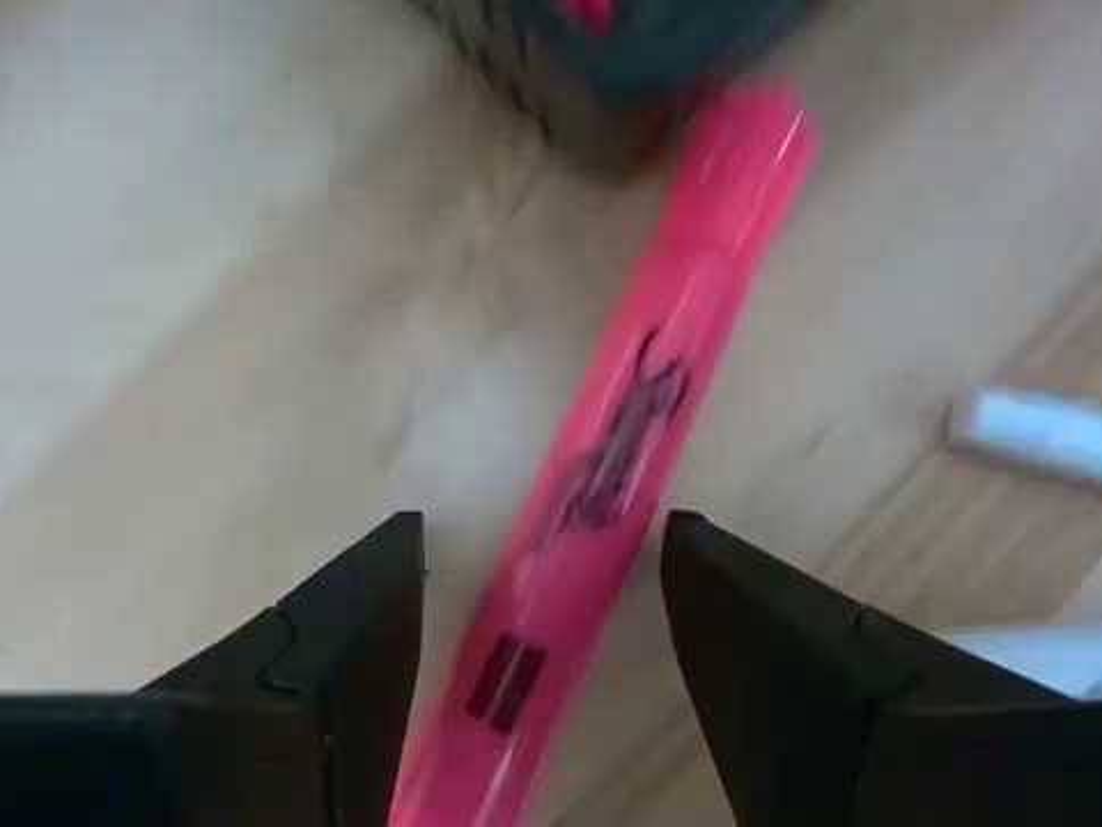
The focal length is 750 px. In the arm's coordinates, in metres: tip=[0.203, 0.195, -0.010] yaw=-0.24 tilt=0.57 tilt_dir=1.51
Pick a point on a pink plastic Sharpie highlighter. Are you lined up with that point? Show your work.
Pink plastic Sharpie highlighter: pixel (570, 552)
Where the gripper would land: (548, 549)
Error right in the picture ~ 0.003 m
Error up in the picture ~ 0.000 m
Picture right, in the arm's axes = (cos(yaw), sin(yaw)) = (cos(-0.24), sin(-0.24)) = (0.971, -0.238)
Picture up, in the arm's axes = (-sin(yaw), cos(yaw)) = (0.238, 0.971)
Move = error right * picture right + error up * picture up = 0.003 * (0.971, -0.238) + 0.000 * (0.238, 0.971) = (0.003, -0.001) m
Goal = tip + move = (0.203, 0.195) + (0.003, -0.001) = (0.206, 0.194) m
Length of the move = sqrt(0.003**2 + (-0.001)**2) = 0.003 m
Lined up (within 0.02 m)? 0.003 < 0.02, so yes
